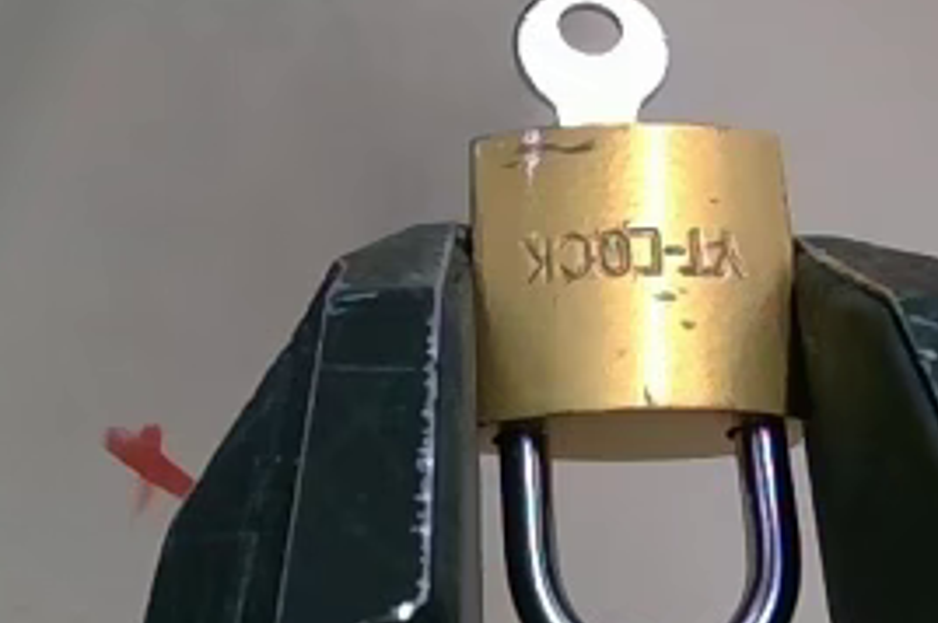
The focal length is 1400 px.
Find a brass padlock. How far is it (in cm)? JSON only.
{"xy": [635, 274], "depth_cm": 9.6}
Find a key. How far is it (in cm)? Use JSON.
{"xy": [589, 50], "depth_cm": 11.6}
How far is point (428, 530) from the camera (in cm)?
6.7
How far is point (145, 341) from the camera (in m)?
0.20
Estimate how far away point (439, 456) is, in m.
0.07
